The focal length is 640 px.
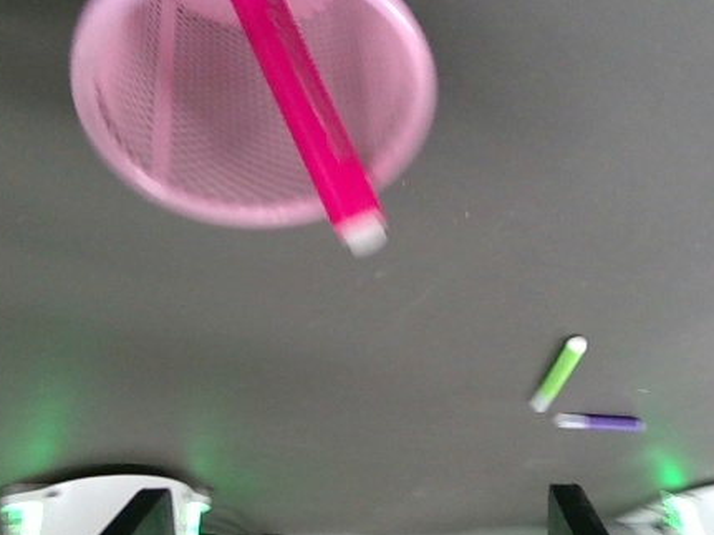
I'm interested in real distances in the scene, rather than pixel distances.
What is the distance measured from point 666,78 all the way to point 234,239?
23.8cm

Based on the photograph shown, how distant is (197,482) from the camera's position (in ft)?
2.185

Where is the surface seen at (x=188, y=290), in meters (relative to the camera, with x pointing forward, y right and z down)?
(0.391, -0.100, 0.014)

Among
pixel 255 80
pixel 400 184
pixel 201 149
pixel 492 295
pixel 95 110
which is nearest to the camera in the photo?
pixel 95 110

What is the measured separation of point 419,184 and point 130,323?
8.07 inches

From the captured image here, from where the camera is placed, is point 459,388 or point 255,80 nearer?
point 255,80

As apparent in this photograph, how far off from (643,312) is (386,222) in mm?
259

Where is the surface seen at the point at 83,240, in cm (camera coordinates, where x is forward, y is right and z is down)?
(34.3, -14.1, -1.3)

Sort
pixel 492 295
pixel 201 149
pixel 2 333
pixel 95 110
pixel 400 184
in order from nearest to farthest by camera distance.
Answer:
pixel 95 110
pixel 201 149
pixel 400 184
pixel 2 333
pixel 492 295

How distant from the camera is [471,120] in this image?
310mm

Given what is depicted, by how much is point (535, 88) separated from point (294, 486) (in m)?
0.564

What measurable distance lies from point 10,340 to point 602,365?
474mm

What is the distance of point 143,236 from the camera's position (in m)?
0.347

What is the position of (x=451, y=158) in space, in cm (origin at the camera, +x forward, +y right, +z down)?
(32.9, 4.9, -5.6)

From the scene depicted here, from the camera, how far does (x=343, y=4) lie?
0.239 meters

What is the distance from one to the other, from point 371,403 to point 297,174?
39.4 cm

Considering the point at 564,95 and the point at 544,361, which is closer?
the point at 564,95

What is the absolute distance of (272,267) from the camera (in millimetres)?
385

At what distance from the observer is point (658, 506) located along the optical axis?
114.2 centimetres

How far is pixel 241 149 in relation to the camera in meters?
0.212

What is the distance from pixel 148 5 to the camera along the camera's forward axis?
0.210 m

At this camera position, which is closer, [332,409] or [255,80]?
[255,80]

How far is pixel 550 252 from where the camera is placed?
0.412 meters
